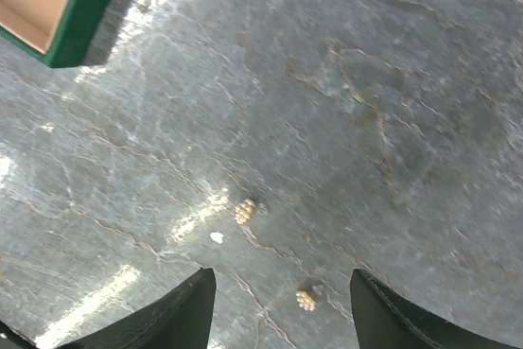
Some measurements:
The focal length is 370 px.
Estimate the distance between the fingertips and the green tray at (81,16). Report lengths in centimetres. Format: JSON
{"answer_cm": 13.0}
